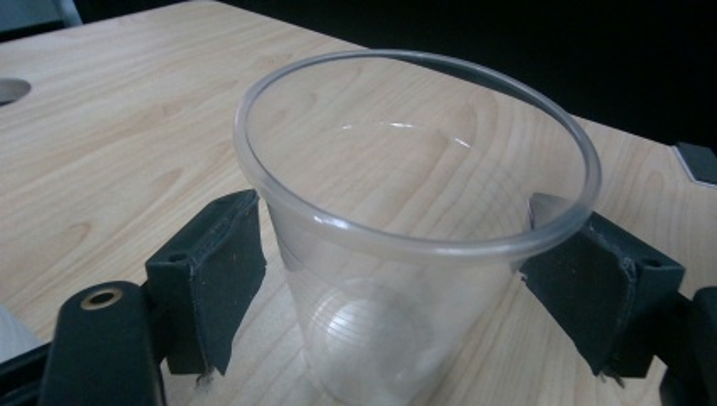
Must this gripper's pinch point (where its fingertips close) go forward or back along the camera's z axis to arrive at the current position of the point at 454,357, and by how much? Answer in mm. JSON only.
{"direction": "forward", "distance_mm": 21}

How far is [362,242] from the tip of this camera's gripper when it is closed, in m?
0.06

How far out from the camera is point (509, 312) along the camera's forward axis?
150 mm

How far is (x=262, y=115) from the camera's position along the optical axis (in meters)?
0.08

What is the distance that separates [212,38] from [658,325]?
0.38 meters

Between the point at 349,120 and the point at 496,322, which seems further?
the point at 496,322

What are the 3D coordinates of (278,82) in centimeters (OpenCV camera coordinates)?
(-1.7, -2.6, 7.9)

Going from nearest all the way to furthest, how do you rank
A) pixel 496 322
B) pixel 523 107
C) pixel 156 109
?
pixel 523 107 → pixel 496 322 → pixel 156 109

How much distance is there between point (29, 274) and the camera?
14.8 cm

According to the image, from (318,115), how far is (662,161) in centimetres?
26.0

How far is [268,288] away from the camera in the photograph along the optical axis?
15.1cm

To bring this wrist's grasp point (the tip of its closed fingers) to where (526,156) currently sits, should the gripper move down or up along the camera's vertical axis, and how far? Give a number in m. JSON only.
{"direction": "up", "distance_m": 0.018}

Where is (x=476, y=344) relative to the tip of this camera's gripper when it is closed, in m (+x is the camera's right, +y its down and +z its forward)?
(0.035, 0.046, 0.026)

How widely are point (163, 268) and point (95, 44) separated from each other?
35.2 centimetres

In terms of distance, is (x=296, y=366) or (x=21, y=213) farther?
(x=21, y=213)

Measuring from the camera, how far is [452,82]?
8.7cm

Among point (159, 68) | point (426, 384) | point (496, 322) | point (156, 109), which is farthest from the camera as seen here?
point (159, 68)

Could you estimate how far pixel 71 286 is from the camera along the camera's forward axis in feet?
0.48

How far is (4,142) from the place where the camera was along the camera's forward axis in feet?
0.69

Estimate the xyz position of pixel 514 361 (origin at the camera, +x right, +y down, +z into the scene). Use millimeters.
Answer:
(58, 58, 135)

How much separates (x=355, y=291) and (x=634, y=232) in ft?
0.63

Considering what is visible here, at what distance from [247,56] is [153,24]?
125mm

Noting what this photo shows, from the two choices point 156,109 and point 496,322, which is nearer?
point 496,322

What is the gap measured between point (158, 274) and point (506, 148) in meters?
0.08

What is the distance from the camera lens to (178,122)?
0.24 metres

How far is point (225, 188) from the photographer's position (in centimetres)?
19.3

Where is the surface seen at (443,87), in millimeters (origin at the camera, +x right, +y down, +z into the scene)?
(20, -28, 88)
